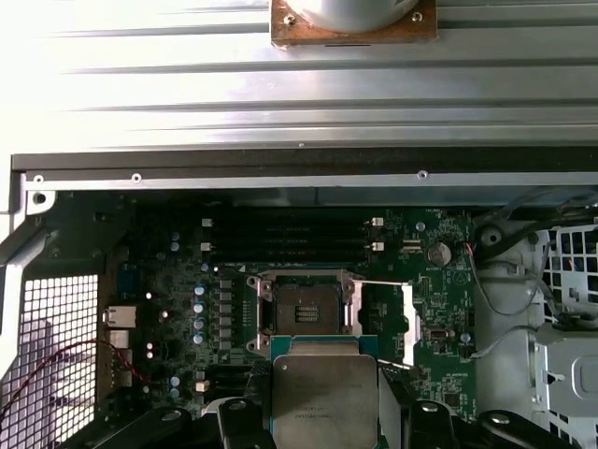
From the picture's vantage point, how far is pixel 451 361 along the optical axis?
0.312 meters

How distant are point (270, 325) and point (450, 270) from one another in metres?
0.162

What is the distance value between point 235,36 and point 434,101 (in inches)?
8.01

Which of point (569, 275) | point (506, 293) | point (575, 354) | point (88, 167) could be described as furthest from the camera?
point (506, 293)

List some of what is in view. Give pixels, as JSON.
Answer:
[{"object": "cpu cover", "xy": [407, 323]}]

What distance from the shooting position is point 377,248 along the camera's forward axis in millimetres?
304

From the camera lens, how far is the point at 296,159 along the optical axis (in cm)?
17.6

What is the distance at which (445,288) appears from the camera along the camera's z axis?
31.7cm

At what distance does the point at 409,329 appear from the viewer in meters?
0.264

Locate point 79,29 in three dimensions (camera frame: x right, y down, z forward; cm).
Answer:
(-22.0, -20.2, 36.9)

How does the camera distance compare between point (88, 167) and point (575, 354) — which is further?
point (575, 354)

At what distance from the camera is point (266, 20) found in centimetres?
36.2

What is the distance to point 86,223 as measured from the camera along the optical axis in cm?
23.4

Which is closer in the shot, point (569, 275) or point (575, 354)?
point (575, 354)

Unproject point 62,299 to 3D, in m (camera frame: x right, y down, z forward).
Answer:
(-0.160, 0.048, 0.249)

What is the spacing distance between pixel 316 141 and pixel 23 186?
0.235m

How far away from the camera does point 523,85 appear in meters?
0.343

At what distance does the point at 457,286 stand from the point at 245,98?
0.260m
